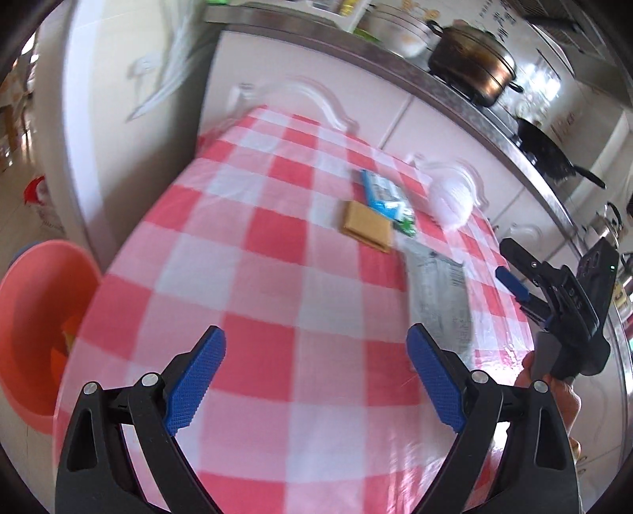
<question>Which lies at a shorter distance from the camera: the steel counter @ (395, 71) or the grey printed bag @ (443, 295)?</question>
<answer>The grey printed bag is nearer the lens.</answer>
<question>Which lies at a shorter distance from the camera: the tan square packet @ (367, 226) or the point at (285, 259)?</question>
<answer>The point at (285, 259) is nearer the lens.</answer>
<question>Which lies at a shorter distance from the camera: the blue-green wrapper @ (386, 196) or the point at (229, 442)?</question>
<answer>The point at (229, 442) is nearer the lens.</answer>
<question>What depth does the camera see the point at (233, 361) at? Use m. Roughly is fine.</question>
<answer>The point at (233, 361) sits about 0.14 metres away.</answer>
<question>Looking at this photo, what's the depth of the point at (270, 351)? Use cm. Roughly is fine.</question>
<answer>It's roughly 16 centimetres from the lens.</answer>
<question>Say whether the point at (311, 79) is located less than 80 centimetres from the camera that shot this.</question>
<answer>yes</answer>
